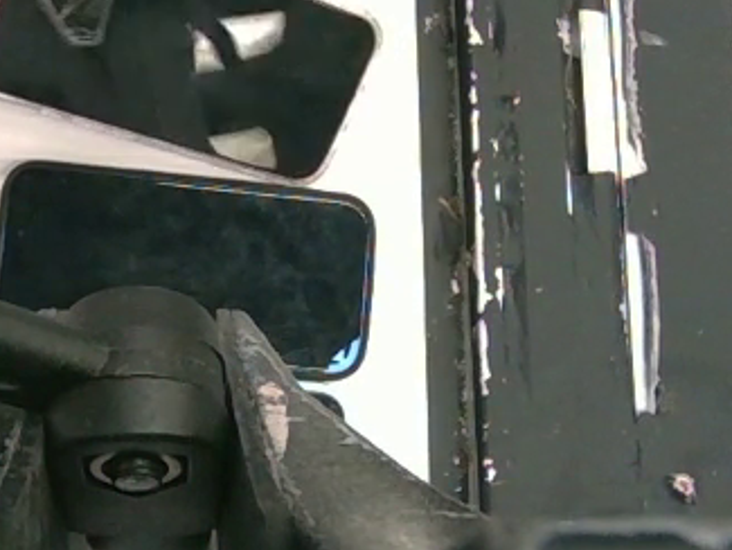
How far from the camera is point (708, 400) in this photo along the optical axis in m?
0.426

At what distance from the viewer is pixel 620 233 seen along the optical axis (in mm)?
427

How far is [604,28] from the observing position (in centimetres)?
43.3

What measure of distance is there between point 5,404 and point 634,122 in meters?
0.371

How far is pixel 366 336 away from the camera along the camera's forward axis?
15.59 inches

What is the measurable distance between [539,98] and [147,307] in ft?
1.114

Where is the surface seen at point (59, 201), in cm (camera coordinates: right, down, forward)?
(-12.2, -2.9, 37.4)

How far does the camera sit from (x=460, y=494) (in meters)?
0.407

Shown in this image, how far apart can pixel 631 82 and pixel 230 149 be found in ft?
0.560

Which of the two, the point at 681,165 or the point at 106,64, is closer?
the point at 106,64

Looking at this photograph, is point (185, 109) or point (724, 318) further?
point (724, 318)

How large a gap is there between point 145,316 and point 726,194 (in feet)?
1.216

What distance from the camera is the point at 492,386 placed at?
1.349ft

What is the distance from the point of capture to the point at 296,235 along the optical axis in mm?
392

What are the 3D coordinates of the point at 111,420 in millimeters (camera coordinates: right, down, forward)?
(-26, 15, 98)

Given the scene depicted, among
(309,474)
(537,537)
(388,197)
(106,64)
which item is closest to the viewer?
(537,537)

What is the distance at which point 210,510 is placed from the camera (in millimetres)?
110

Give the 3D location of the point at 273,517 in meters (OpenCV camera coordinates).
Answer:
(-0.008, 0.019, 0.079)

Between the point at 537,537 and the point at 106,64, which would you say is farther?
the point at 106,64

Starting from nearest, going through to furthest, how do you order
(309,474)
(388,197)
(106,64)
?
(309,474) < (106,64) < (388,197)

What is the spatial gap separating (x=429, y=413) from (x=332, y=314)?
0.057 m

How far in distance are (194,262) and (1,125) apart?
0.325 ft

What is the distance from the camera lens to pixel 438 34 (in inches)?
16.59
